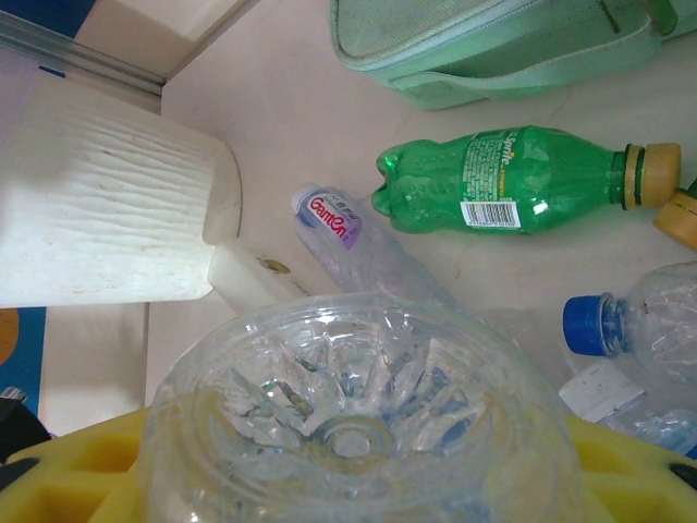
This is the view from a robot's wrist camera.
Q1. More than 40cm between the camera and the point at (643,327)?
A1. No

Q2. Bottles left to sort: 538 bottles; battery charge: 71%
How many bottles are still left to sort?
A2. 538 bottles

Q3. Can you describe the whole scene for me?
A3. Several plastic bottles lie on a pale surface, including a green Sprite bottle and a clear one with a GanTen label. A mint-green zip case sits near the top and a white ribbed container is on the left. In the foreground, yellow gripper fingers are on either side of a large clear bottle seen from its base.

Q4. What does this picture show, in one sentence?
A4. It shows a yellow gripper at a clear plastic bottle, with other bottles, a soft zip case and a white container on a pale surface.

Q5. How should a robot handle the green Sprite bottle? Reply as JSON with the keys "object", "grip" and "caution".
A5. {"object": "green Sprite bottle", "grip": "close gently around the middle of the body", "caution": "thin plastic can crumple or roll, so avoid squeezing hard"}

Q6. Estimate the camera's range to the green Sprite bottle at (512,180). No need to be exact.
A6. 22cm

